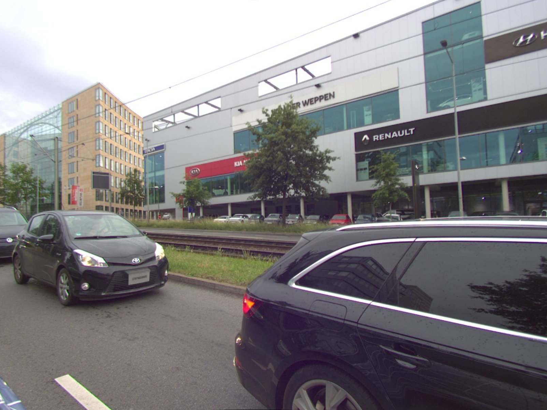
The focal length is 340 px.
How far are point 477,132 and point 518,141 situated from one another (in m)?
2.98

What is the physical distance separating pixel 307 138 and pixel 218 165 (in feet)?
71.9

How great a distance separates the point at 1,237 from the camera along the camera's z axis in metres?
9.14

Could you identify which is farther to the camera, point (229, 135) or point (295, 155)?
point (229, 135)

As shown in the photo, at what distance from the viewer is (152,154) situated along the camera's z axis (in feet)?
193

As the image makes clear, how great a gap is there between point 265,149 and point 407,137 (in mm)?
14404

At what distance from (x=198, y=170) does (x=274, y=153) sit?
80.4ft

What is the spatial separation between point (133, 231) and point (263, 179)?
22163 millimetres

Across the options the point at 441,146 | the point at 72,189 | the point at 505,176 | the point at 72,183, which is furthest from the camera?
the point at 72,183

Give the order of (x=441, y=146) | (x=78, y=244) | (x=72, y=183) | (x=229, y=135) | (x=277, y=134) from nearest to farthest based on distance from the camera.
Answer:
(x=78, y=244) < (x=277, y=134) < (x=441, y=146) < (x=229, y=135) < (x=72, y=183)

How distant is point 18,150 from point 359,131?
3155cm

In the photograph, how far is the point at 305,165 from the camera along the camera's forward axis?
28.9 m

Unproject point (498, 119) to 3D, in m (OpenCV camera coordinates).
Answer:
(18.83, -7.00, 29.53)

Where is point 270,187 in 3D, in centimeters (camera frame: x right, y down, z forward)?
(-32, -148, 2942)

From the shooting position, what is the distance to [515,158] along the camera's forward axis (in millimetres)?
28902

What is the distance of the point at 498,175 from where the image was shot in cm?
2945

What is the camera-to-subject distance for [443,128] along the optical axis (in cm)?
3189

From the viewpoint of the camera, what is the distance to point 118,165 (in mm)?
77999

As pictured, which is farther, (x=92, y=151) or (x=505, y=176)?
(x=92, y=151)

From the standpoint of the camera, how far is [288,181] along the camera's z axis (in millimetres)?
28339

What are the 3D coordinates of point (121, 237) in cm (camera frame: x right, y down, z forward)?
(-274, 57, 603)

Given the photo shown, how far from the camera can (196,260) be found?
9061 millimetres
